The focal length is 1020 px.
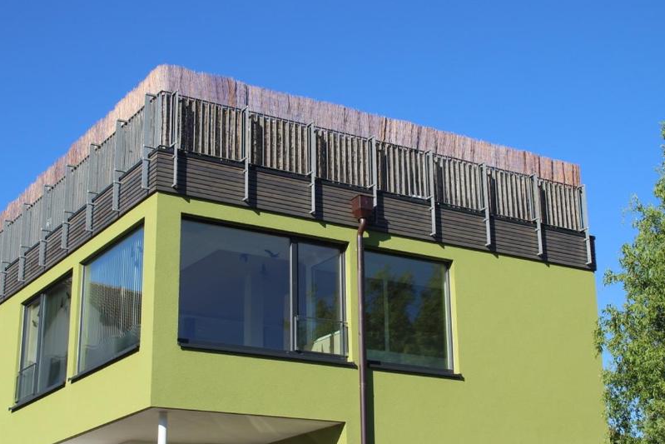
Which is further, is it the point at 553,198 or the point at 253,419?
the point at 553,198

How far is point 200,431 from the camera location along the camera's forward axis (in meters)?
15.5

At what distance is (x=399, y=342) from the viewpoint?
16.0 metres

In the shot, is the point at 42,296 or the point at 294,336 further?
the point at 42,296

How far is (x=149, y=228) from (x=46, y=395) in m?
4.32

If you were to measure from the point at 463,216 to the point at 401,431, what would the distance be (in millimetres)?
3929

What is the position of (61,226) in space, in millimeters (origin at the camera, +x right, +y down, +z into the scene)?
(-4659, 85, 17495)

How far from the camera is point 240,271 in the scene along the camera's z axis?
48.9 ft

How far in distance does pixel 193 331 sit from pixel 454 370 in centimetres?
456

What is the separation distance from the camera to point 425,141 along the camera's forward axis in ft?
58.6

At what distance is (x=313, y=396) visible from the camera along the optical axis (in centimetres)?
1479

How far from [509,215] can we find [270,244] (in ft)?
16.1

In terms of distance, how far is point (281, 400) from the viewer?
14.5 metres

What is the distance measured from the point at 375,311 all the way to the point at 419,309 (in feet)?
2.92

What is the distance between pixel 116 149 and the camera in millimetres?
15847

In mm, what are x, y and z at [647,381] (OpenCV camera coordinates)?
(4990, 2515, 16021)

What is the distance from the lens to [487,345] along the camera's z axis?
55.3ft

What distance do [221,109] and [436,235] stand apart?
13.5ft

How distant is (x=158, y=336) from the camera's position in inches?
543

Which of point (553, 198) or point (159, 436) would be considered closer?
point (159, 436)

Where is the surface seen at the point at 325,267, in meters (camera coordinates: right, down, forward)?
(-0.12, 0.71, 15.71)
